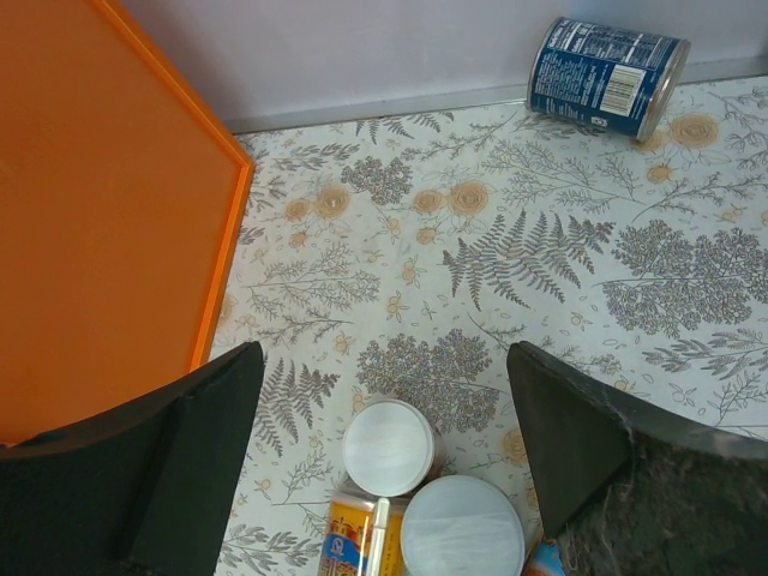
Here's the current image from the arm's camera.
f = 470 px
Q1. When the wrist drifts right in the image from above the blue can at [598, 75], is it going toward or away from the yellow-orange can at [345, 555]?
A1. away from

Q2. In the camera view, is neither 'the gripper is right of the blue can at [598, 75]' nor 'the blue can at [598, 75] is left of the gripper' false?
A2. no

